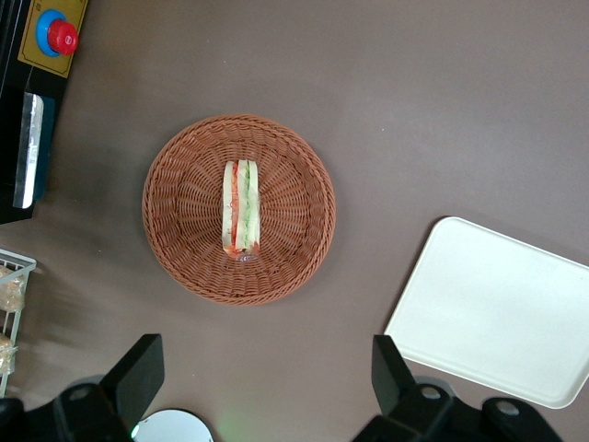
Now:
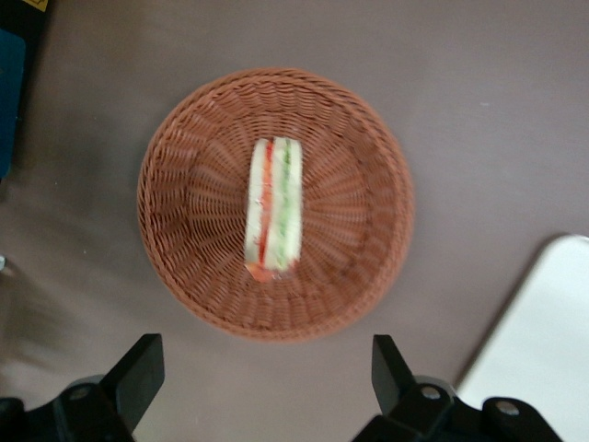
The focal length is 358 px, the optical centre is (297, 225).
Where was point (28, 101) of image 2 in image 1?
[52, 140]
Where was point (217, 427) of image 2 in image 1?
[209, 379]
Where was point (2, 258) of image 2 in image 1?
[34, 260]
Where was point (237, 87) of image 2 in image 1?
[210, 127]
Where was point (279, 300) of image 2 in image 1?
[249, 276]
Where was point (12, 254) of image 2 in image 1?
[41, 257]
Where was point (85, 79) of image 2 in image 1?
[96, 123]
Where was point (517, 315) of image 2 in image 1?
[419, 275]
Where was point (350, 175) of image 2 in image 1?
[293, 183]
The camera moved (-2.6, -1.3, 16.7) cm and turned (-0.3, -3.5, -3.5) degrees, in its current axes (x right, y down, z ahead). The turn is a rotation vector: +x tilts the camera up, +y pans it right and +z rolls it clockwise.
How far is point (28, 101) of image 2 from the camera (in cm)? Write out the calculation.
Match in image 1: (52, 140)
Lens distortion: small
Corrected for the turn = (52, 140) rotated by (0.3, 3.5, 3.5) degrees = (88, 128)
Parallax in x = 88 - 28 = 60 px
Pixels from centre = 88 - 297 = -209 px
Depth = (focal length * move right - pixels from centre * move ahead) / parallax = (358 * (-2.6) - (-209) * 16.7) / 60 = (-930.8 - (-3490.3)) / 60 = 2559.5 / 60 = 42.7 cm
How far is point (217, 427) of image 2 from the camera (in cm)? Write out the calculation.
Match in image 1: (209, 379)
Lens distortion: small
Corrected for the turn = (209, 379) rotated by (0.3, 3.5, 3.5) degrees = (223, 370)
Parallax in y = 370 - 427 = -57 px
Pixels from centre = 370 - 225 = 145 px
Depth = (focal length * move down - pixels from centre * move ahead) / parallax = (358 * (-1.3) - 145 * 16.7) / (-57) = (-465.4 - 2421.5) / (-57) = -2886.9 / (-57) = 50.6 cm
